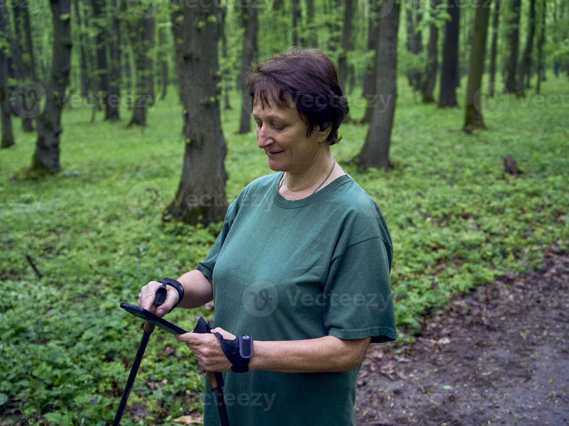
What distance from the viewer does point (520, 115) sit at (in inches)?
691

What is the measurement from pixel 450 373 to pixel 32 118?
2657 cm

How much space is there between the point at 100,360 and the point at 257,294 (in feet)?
9.63

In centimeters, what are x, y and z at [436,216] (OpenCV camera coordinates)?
(254, 6, 805)

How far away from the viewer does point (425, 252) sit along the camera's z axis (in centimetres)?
677

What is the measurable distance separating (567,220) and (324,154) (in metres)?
7.05

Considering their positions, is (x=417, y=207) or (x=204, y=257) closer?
(x=204, y=257)

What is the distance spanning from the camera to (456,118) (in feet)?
57.6

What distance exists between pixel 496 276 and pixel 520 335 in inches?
48.7

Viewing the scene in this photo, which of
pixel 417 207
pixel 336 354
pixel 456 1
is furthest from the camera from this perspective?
pixel 456 1

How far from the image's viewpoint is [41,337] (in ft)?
14.8

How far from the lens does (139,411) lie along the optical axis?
3.76 meters

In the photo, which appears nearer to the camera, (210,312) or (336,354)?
(336,354)

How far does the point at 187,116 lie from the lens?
25.0ft

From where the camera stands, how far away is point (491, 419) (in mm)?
3790

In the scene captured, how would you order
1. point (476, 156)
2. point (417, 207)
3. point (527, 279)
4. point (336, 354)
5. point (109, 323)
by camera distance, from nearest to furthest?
1. point (336, 354)
2. point (109, 323)
3. point (527, 279)
4. point (417, 207)
5. point (476, 156)

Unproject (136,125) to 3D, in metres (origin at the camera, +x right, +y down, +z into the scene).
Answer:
(-7.29, -4.31, 23.72)

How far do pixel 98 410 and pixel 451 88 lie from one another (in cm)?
1999

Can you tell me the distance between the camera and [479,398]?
13.3 ft

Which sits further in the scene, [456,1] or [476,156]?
[456,1]

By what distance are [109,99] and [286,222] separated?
84.9 feet

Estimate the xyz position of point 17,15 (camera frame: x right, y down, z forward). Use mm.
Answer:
(-10613, -7869, 19262)

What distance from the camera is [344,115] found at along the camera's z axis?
1.93m
